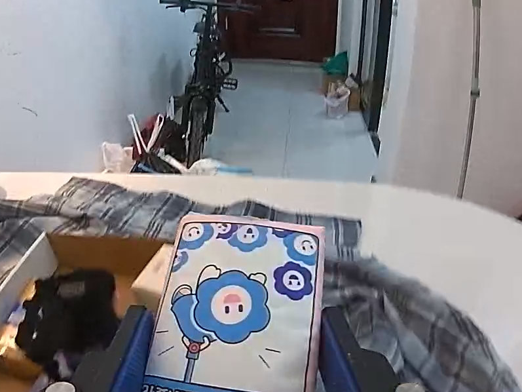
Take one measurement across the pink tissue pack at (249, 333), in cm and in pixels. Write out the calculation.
Actual span ≈ 4.5 cm
Endpoints: (156, 321), (318, 343)
Span in the image = √((318 - 156)² + (343 - 321)²) = 163 px
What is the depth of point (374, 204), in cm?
45.9
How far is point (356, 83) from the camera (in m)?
2.756
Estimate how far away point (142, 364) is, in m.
0.098
